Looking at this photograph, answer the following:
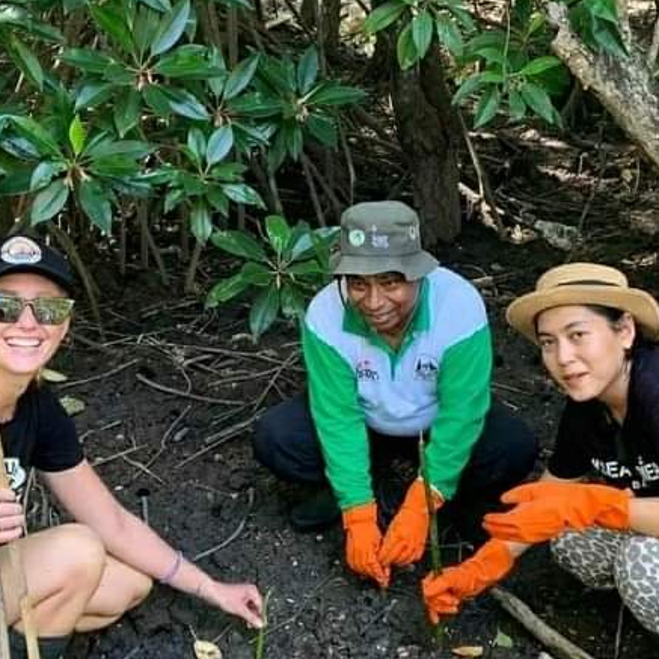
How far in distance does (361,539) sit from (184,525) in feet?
1.63

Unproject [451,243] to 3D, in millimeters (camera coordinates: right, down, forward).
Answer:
(405, -285, 4216)

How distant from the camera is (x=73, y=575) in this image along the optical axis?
2101 mm

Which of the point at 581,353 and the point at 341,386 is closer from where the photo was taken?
the point at 581,353

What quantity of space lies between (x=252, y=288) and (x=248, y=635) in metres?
1.61

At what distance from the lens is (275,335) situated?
3.72 m

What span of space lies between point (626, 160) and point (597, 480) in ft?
8.50

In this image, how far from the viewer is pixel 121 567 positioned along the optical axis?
93.5 inches

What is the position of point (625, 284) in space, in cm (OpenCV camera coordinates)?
(51, -8, 222)

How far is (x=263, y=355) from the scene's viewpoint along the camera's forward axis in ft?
11.7

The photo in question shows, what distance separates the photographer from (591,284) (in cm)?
217

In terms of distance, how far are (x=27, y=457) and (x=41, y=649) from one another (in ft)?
1.10

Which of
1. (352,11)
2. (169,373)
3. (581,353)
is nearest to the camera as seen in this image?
(581,353)

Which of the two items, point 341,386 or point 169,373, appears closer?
point 341,386

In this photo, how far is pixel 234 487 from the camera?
3057 millimetres

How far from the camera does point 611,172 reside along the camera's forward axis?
475 centimetres

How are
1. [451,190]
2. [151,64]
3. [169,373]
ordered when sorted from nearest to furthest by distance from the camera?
[151,64] → [169,373] → [451,190]

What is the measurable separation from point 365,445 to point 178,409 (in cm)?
79

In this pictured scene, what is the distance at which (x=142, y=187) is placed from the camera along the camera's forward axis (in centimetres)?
257

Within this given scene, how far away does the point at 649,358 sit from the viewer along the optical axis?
223 cm

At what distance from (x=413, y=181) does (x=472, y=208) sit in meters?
0.31

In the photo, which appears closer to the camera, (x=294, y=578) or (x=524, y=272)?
(x=294, y=578)

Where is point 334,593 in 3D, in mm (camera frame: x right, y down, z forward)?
(10, 564, 2696)
